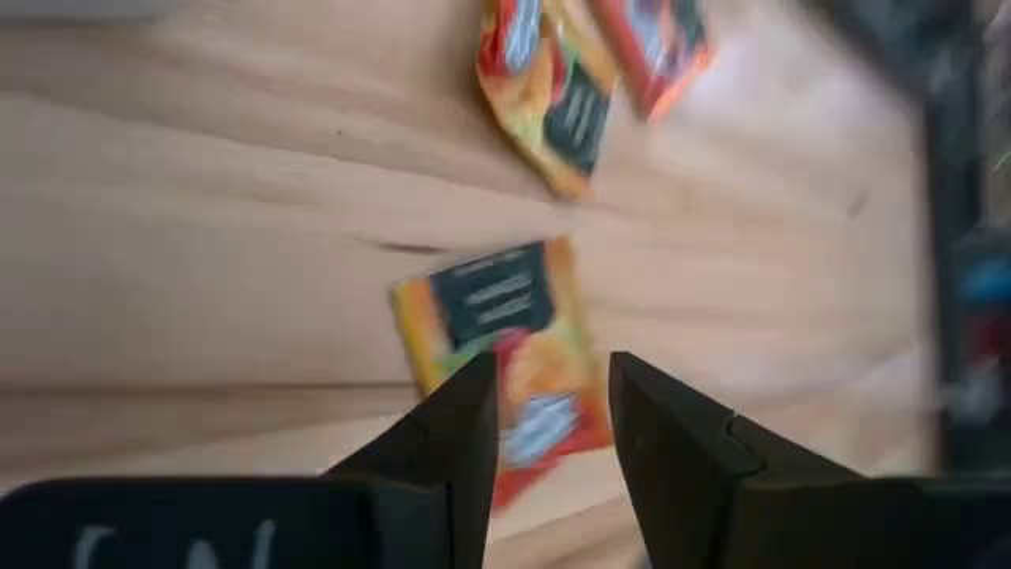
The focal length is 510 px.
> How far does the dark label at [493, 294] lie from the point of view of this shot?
That's 6.3 in.
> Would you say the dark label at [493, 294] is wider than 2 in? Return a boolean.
false
